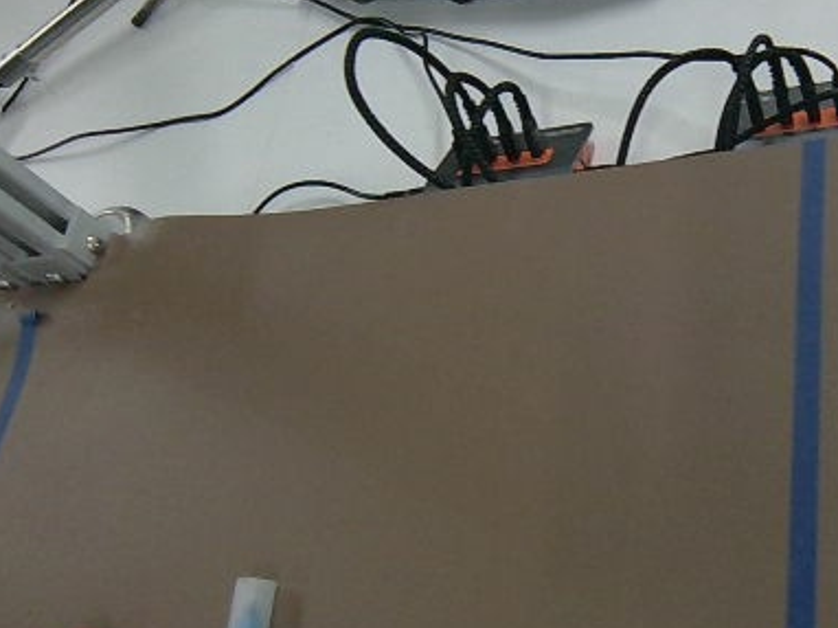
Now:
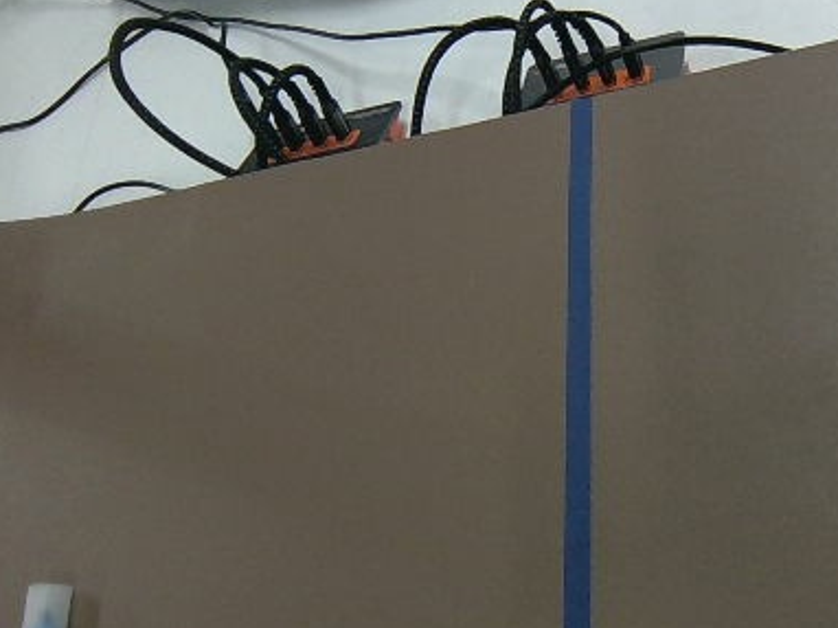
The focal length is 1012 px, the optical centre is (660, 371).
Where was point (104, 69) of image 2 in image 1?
[291, 68]
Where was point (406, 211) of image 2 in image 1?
[626, 238]
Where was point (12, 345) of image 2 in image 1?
[221, 337]
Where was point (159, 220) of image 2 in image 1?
[371, 227]
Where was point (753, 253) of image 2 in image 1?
out of view
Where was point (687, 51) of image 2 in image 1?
out of view
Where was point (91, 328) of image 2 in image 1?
[301, 326]
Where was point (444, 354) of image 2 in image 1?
[664, 386]
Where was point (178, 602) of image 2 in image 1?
[385, 610]
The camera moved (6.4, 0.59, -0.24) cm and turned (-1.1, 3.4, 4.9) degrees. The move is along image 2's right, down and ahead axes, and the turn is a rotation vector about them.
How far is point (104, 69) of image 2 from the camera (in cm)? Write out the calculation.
Same point in image 1: (291, 68)
Lens distortion: small
Without the rotation = (291, 68) rotated by (1.1, -3.4, -4.9) degrees = (193, 75)
Shift in x = 193 - 104 = 89 px
Pixels from centre = 193 - 660 = -467 px
Depth = (focal length * move right - pixels from centre * move ahead) / shift = (1012 * 6.4 - (-467) * (-0.24)) / 89 = (6476.8 - 112.08) / 89 = 6364.72 / 89 = 71.5 cm
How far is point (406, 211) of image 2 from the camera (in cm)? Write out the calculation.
Same point in image 1: (626, 238)
Lens distortion: small
Without the rotation = (626, 238) rotated by (1.1, -3.4, -4.9) degrees = (553, 224)
Shift in x = 553 - 406 = 147 px
Pixels from centre = 553 - 660 = -107 px
Depth = (focal length * move right - pixels from centre * move ahead) / shift = (1012 * 6.4 - (-107) * (-0.24)) / 147 = (6476.8 - 25.68) / 147 = 6451.12 / 147 = 43.9 cm
